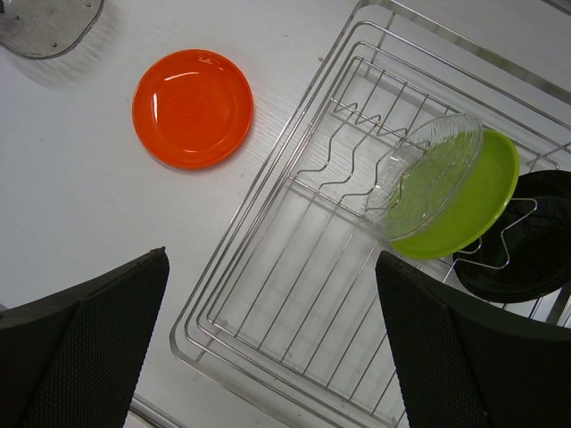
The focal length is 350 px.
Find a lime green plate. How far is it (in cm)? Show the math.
Location: (480, 202)
Endpoints: (421, 258), (514, 147)
Size in pixels = sqrt((514 - 421)**2 + (258 - 147)**2) = 145 px
Real size ~ 12.8 cm
Distance from the camera = focal length * real size / size in pixels = 350 * 12.8 / 145 = 30.9 cm
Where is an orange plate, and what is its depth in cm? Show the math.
Location: (193, 102)
Endpoints: (132, 109), (252, 109)
Size in pixels = 252 - 132 = 120 px
Real size ~ 15.2 cm
Distance from the camera = focal length * real size / size in pixels = 350 * 15.2 / 120 = 44.3 cm
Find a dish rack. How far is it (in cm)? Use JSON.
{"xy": [280, 320], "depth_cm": 42.7}
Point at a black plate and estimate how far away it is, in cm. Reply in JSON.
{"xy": [538, 241], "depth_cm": 32.8}
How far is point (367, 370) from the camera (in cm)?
42.0
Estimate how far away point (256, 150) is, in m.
0.44
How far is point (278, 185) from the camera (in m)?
0.44
